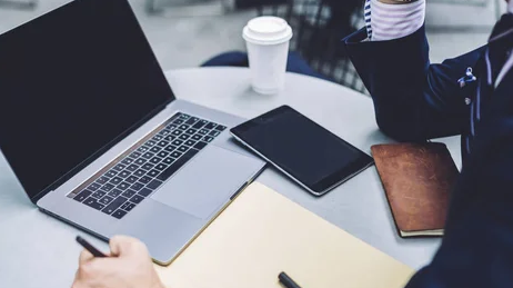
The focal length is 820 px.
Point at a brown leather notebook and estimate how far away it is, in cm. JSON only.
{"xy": [416, 185], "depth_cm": 118.0}
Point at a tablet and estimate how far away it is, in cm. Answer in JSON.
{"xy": [302, 149], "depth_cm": 125.7}
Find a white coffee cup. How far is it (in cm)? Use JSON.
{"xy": [268, 52], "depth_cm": 138.5}
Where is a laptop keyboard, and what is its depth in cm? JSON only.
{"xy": [149, 166], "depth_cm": 123.7}
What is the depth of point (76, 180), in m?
1.208
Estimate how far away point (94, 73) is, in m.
1.274
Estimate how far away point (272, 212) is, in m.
1.142
